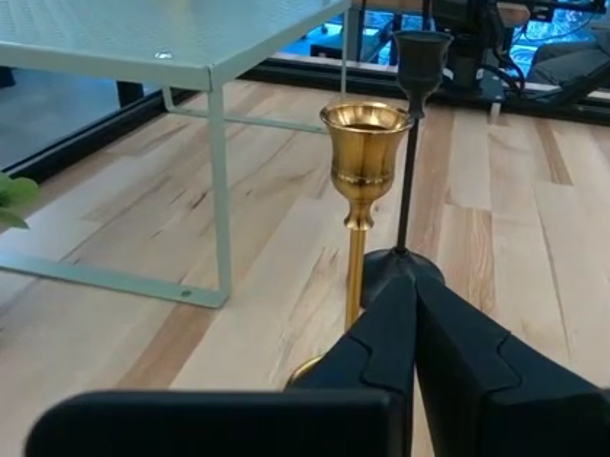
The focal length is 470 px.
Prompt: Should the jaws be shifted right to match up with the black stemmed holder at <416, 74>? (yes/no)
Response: yes

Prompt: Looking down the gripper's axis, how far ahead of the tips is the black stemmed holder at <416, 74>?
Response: 0.172 m

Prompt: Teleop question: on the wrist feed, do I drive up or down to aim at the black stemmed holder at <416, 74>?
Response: up

